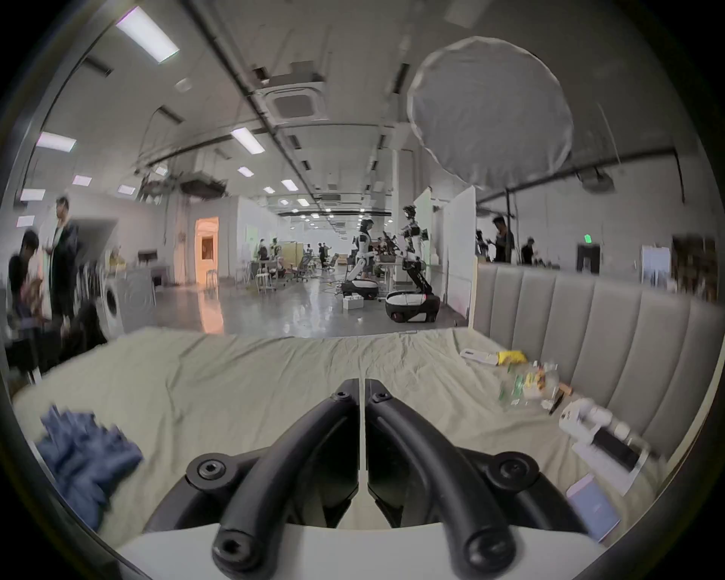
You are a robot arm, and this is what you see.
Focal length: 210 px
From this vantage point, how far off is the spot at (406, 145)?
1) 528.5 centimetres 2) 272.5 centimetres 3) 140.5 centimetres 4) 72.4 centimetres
1

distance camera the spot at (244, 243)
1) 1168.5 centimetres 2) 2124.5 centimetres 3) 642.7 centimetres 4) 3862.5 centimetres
3

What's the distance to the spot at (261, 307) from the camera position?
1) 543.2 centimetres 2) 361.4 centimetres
2

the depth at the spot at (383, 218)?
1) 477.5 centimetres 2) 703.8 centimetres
2

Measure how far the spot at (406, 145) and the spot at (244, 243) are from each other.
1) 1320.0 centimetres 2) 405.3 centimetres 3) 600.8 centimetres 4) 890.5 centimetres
3

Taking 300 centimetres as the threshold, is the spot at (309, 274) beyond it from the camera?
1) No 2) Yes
2

